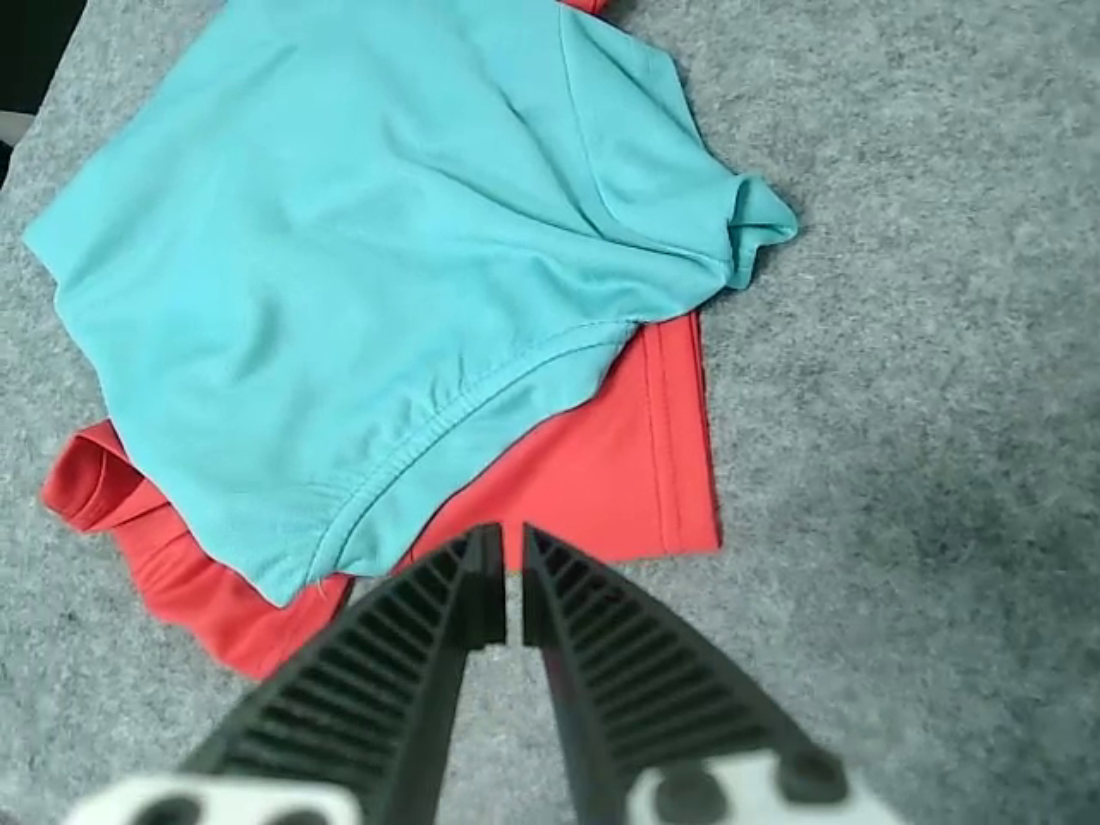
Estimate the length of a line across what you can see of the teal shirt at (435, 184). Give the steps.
Real size ≈ 23.3 cm
Edge pixels: (121, 435), (624, 34)
Apparent size = sqrt((624 - 121)^2 + (435 - 34)^2) = 643 px
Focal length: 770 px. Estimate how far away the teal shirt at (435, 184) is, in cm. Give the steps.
Depth = focal length * real size / apparent size = 770 * 23.3 / 643 = 27.9 cm
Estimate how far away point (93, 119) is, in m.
0.39
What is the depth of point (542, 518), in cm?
26.5
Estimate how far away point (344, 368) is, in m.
0.28
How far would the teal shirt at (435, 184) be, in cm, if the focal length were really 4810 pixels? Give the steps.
Depth = focal length * real size / apparent size = 4810 * 23.3 / 643 = 174.3 cm
